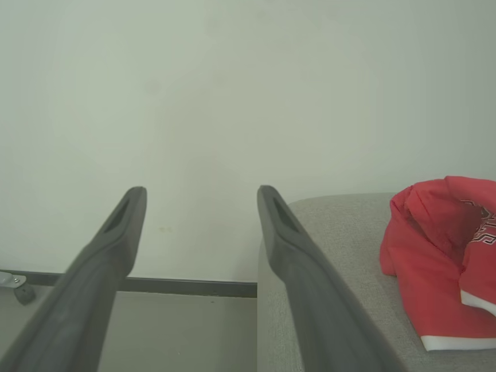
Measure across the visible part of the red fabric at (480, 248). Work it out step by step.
True size ~ 13.2 cm
Opposite edges: (479, 337), (481, 180)
Apparent size = sqrt((481 - 479)**2 + (337 - 180)**2) = 157 px
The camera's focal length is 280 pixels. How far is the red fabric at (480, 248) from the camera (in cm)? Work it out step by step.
Depth = focal length * true size / apparent size = 280 * 13.2 / 157 = 23.5 cm
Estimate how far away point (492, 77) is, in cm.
43.5
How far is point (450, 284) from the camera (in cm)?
25.0
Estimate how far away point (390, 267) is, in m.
0.307
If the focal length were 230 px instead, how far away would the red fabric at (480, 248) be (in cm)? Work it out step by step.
Depth = focal length * true size / apparent size = 230 * 13.2 / 157 = 19.3 cm
